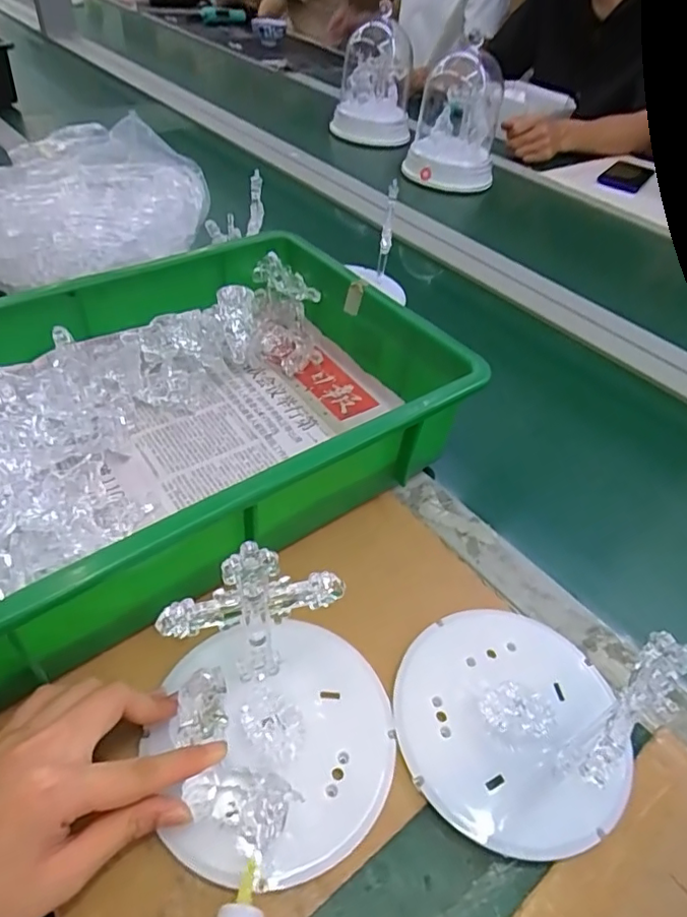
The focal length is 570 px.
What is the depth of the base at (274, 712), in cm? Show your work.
Edge pixels: (263, 547), (263, 890)
Physical size ≈ 15.8 cm
Size in the image = 890 − 547 = 343 px
Distance from the camera = focal length × physical size / size in the image = 570 × 15.8 / 343 = 26.3 cm
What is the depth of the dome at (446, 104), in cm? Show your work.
Edge pixels: (481, 38), (436, 190)
Physical size ≈ 24.9 cm
Size in the image = √((481 − 436)² + (190 − 38)²) = 159 px
Distance from the camera = focal length × physical size / size in the image = 570 × 24.9 / 159 = 89.3 cm
